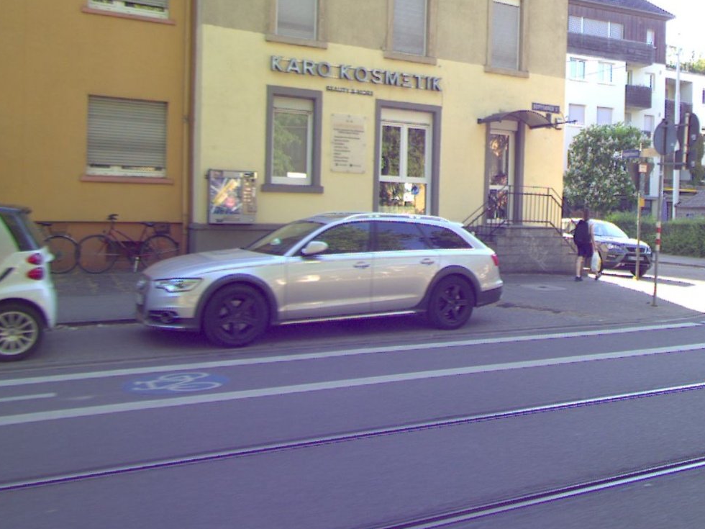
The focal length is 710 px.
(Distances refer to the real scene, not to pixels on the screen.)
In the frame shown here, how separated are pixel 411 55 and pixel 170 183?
5876mm

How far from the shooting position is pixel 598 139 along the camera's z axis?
118 feet

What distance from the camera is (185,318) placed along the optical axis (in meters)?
8.25

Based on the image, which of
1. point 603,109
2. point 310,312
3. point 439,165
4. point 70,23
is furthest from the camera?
point 603,109

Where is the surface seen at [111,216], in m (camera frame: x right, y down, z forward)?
(-4.64, -0.92, 14.65)

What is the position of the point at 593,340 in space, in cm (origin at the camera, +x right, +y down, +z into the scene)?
(290, 89, 827)

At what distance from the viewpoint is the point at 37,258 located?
311 inches

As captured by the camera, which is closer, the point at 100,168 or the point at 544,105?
the point at 100,168

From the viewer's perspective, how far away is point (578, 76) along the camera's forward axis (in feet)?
141

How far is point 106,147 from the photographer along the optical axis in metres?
14.6

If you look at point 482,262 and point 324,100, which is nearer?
point 482,262

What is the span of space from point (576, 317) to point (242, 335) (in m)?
4.83

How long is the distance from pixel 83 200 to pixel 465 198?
816 centimetres

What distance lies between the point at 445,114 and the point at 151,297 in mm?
9958

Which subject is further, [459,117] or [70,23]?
[459,117]

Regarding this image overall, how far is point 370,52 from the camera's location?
15.6 metres

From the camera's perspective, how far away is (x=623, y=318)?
33.6 ft

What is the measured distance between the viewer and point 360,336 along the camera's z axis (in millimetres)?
8651

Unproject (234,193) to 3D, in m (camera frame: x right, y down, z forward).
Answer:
(-2.28, -1.36, 14.41)

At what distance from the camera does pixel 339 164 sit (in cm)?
1554

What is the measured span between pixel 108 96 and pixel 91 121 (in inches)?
21.7

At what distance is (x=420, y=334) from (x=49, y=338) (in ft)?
13.6

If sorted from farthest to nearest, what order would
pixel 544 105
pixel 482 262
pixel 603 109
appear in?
pixel 603 109 → pixel 544 105 → pixel 482 262
